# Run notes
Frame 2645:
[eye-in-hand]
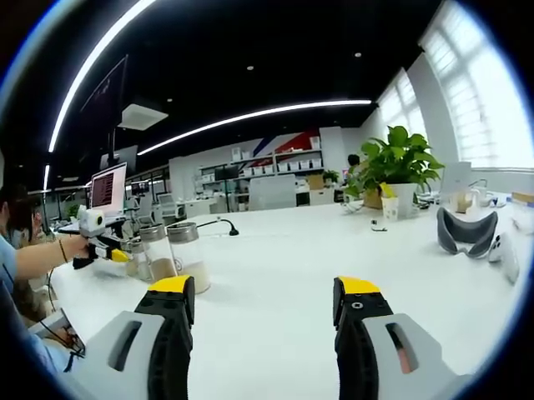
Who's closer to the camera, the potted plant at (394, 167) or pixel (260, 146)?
The potted plant at (394, 167).
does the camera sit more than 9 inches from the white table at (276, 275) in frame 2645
Yes.
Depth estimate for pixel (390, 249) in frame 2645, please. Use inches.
12.5 inches.
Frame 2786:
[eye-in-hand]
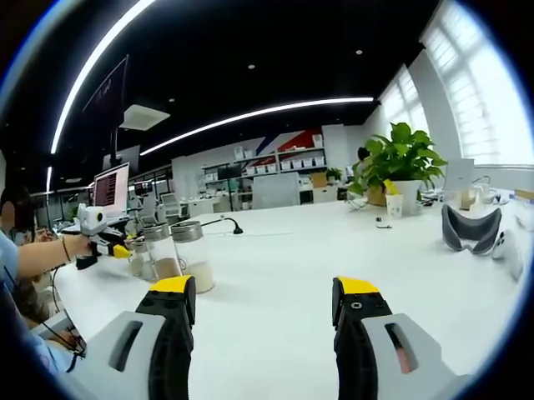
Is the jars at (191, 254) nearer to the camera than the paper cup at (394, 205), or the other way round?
The jars.
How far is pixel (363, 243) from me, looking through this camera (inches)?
15.0 inches.
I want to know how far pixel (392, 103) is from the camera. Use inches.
98.6 inches.
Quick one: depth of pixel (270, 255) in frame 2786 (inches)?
16.3 inches.
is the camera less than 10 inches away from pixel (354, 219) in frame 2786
No.
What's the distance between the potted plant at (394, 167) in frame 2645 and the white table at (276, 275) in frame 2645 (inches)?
23.0 inches.
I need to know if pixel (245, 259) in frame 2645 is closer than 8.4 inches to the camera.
No.
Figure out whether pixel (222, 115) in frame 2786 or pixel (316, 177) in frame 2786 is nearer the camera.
Pixel (316, 177) in frame 2786.
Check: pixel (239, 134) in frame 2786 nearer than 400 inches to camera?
Yes.
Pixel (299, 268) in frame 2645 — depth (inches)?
13.0 inches.
